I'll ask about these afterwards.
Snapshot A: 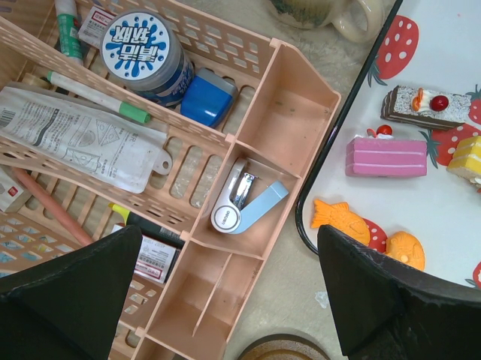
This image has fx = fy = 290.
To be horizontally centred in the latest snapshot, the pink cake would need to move left.
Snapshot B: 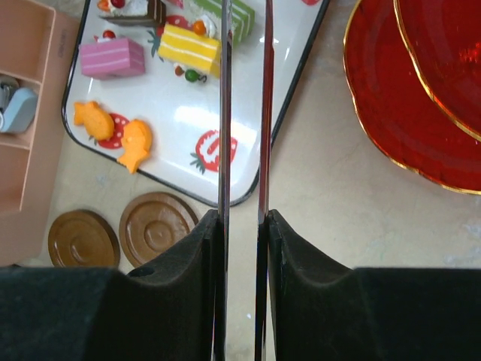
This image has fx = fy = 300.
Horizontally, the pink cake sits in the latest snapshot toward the left.
